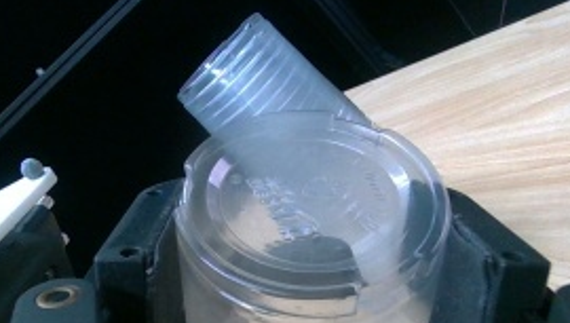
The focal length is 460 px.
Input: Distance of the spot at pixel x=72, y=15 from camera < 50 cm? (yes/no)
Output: no
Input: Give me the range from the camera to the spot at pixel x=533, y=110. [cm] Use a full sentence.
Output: From the lens, the spot at pixel x=533, y=110 is about 33.4 cm away.
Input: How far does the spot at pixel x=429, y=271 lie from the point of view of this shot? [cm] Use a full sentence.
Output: Measured from the camera, the spot at pixel x=429, y=271 is 8.2 cm away.
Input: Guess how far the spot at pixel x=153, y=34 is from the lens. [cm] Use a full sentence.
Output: The z-distance from the camera to the spot at pixel x=153, y=34 is 113.7 cm.
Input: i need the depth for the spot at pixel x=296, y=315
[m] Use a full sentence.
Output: The spot at pixel x=296, y=315 lies at roughly 0.073 m from the camera.
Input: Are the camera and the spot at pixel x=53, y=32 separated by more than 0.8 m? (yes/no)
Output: yes
